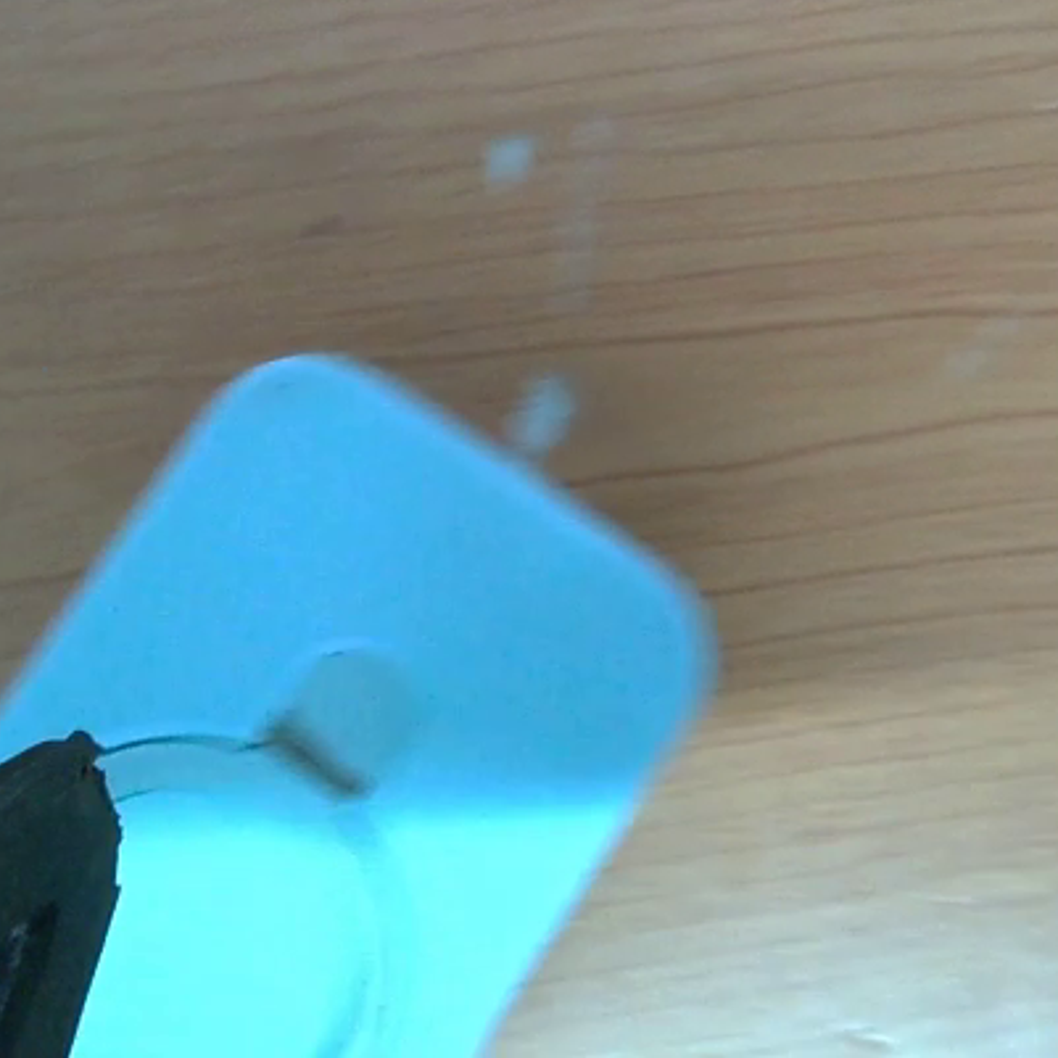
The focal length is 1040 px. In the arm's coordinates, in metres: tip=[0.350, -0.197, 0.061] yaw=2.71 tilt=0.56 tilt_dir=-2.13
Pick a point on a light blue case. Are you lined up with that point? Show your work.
Light blue case: pixel (336, 563)
Going straight down, the gripper lands at: (573, 730)
Offset right in the picture ≈ -0.031 m
Offset up in the picture ≈ 0.022 m
Picture right, in the arm's axes = (cos(yaw), sin(yaw)) = (cos(2.71), sin(2.71)) = (-0.908, 0.418)
Picture up, in the arm's axes = (-sin(yaw), cos(yaw)) = (-0.418, -0.908)
Move = offset right · picture right + offset up · picture up = -0.031 · (-0.908, 0.418) + 0.022 · (-0.418, -0.908) = (0.019, -0.033) m
Goal = tip + move = (0.350, -0.197) + (0.019, -0.033) = (0.369, -0.230) m
Length of the move = √(0.019² + (-0.033)²) = 0.038 m
Lined up (within 0.02 m)? 0.038 ≥ 0.02, so no
